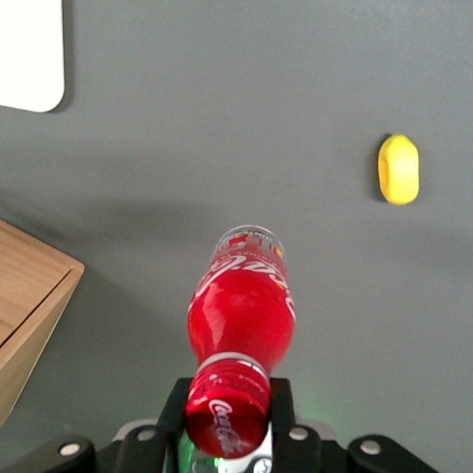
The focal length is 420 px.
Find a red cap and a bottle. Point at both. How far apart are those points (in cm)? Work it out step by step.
Red cap: at (228, 405), depth ≈ 11.9 cm
Bottle: at (242, 318), depth ≈ 16.3 cm
Difference across the image ≈ 1.9 cm
Depth difference = 16.3 − 11.9 = 4.4 cm
Total distance = √(difference across the image² + depth difference²) = √(1.9² + 4.4²) = 4.8 cm
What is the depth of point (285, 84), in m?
0.49
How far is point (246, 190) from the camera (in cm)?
54.8
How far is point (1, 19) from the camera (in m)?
0.46
